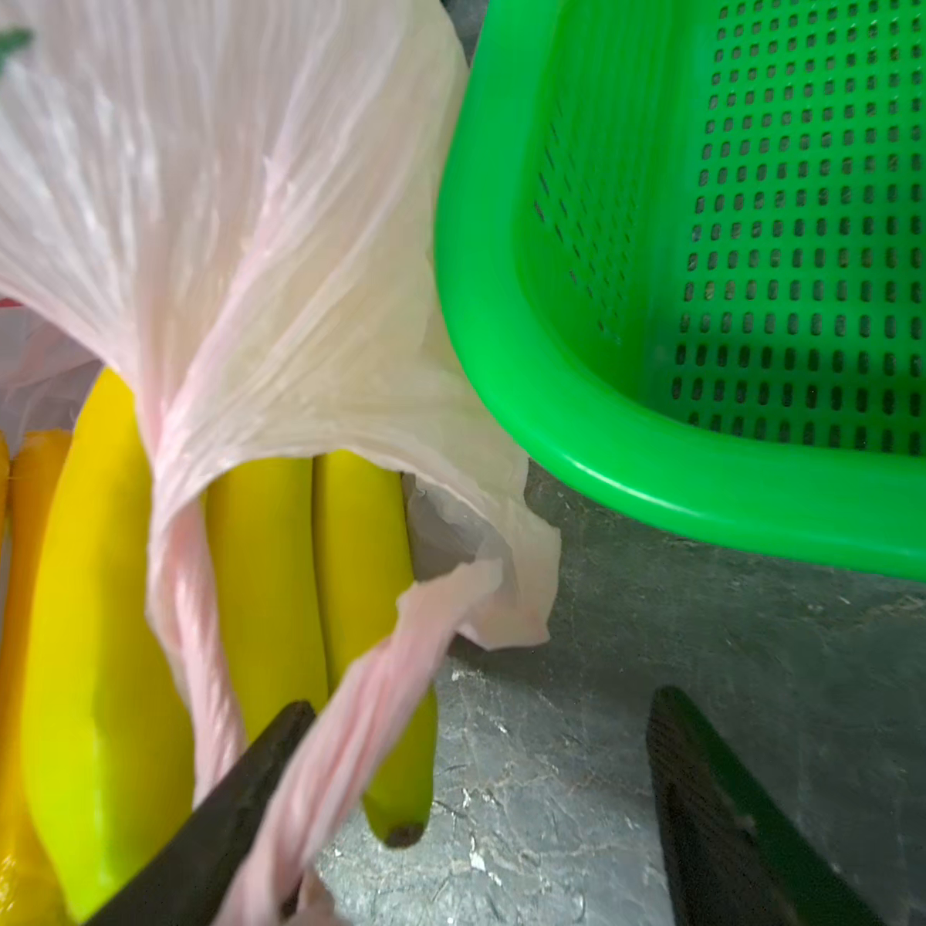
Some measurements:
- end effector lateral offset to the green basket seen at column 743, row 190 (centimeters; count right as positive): 9.8
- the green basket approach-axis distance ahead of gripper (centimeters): 15.1
